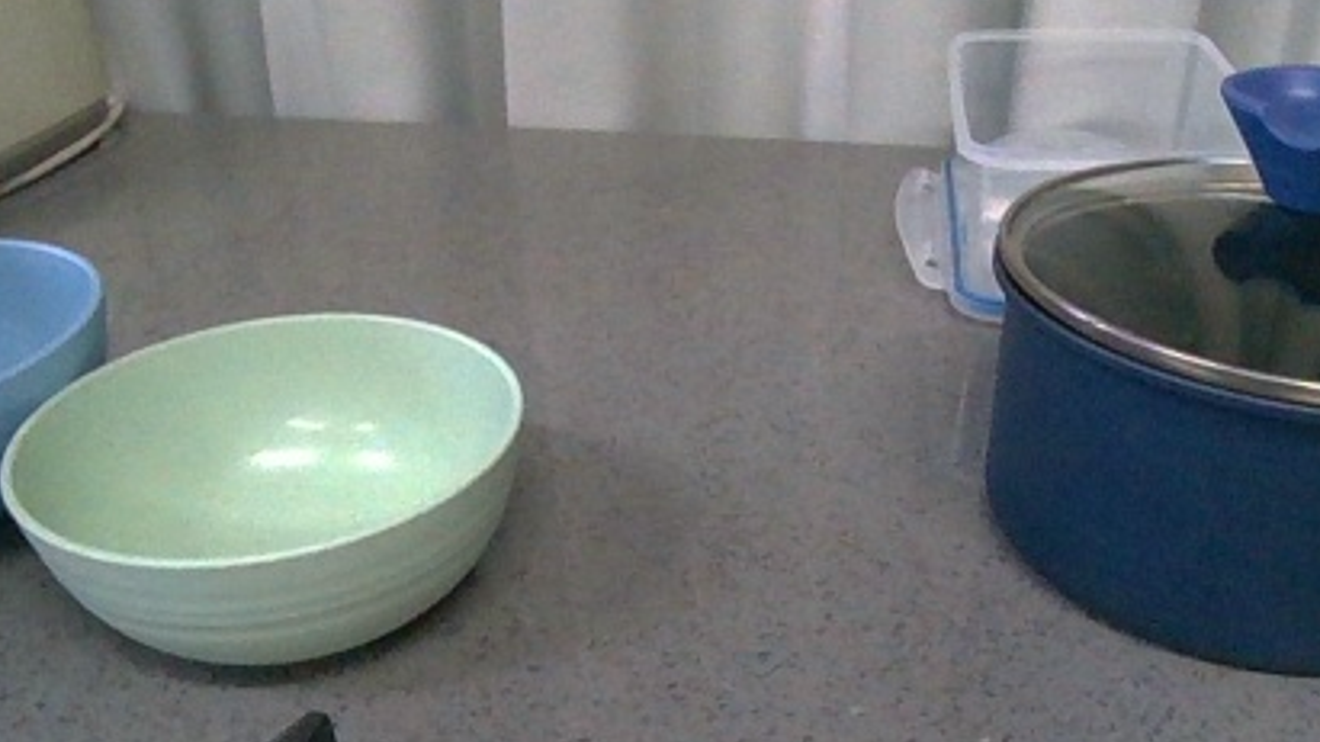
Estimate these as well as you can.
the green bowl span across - 12.6 centimeters
